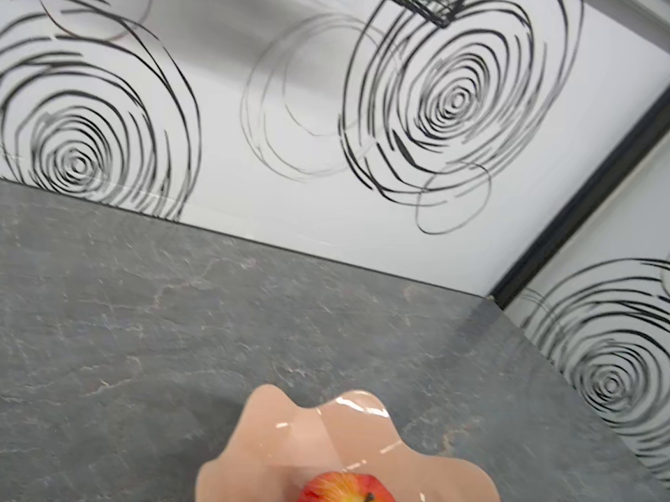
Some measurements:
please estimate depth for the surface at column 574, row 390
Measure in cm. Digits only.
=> 78.1
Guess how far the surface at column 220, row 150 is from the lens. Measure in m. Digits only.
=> 0.612
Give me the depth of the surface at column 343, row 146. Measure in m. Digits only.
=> 0.684
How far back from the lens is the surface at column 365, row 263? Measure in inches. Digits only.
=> 31.7
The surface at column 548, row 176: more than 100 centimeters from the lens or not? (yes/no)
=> No
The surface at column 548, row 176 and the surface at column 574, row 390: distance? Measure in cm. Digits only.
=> 30.8
